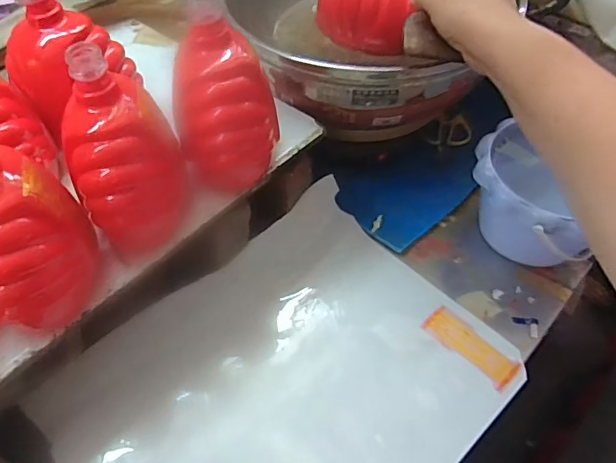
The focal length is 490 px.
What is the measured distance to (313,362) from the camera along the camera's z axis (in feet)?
1.67

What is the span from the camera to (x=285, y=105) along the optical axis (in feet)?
1.76

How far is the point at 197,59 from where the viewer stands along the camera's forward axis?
388mm

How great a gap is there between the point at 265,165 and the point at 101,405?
280mm

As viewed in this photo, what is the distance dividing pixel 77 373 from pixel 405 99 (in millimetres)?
421

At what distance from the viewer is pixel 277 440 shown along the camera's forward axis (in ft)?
1.56

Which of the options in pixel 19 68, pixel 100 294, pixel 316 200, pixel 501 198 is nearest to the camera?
pixel 100 294

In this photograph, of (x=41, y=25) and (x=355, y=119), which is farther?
(x=355, y=119)

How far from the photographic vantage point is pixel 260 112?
40.8 cm

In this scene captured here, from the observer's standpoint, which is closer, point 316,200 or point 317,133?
point 317,133

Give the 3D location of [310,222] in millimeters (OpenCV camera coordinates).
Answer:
(1, -10, 557)

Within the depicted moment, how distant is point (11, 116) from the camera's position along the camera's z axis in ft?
1.32

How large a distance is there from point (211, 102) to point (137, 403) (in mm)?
299

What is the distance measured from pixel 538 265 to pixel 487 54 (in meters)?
0.27

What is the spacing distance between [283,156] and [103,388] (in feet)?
0.95

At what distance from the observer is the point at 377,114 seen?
0.52 meters

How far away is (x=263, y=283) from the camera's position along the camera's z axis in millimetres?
531

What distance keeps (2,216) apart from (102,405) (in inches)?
9.38

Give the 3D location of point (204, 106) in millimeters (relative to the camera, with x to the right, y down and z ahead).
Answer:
(-84, -101, 391)

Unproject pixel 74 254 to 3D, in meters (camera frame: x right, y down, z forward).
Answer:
(-0.177, 0.017, 0.358)

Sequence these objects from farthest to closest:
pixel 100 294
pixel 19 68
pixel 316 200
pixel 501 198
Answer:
pixel 316 200, pixel 501 198, pixel 19 68, pixel 100 294

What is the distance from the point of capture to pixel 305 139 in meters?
0.50

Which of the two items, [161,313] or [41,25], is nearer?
[41,25]
